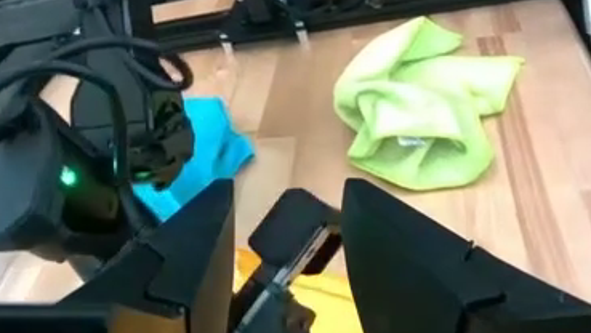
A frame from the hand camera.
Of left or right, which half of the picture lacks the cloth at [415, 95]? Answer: Left
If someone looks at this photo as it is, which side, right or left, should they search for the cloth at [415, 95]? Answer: Right
